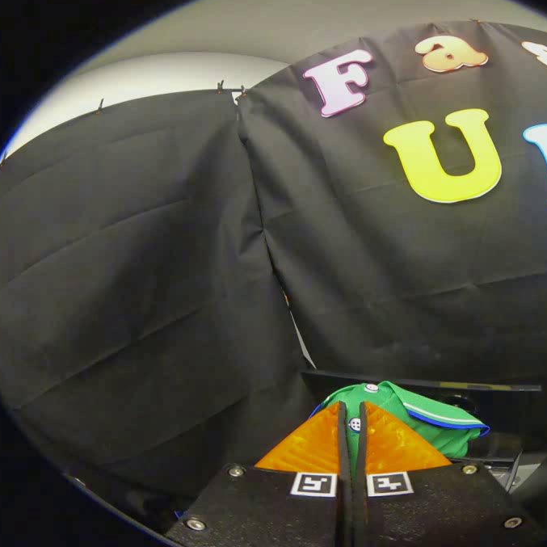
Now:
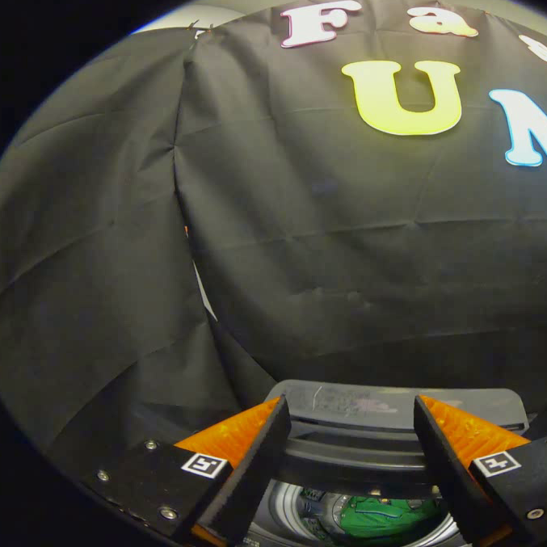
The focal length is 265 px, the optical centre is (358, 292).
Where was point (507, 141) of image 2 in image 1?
out of view
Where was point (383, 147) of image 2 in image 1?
[438, 216]
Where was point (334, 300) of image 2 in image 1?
[411, 352]
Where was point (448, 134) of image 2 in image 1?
[494, 192]
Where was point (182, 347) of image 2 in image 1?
[286, 387]
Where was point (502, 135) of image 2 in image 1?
[544, 181]
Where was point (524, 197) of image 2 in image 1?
out of view
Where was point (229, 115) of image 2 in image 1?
[300, 200]
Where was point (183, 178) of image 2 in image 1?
[277, 258]
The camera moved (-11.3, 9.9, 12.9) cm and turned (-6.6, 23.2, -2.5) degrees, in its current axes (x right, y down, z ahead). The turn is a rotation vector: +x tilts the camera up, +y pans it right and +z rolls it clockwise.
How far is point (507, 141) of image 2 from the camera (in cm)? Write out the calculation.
Match in image 1: out of view, so can't triangulate
Estimated depth ~ 52.8 cm
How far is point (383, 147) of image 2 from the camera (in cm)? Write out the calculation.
Match in image 1: (438, 216)
Lens distortion: too large to triangulate
Estimated depth ~ 57.5 cm
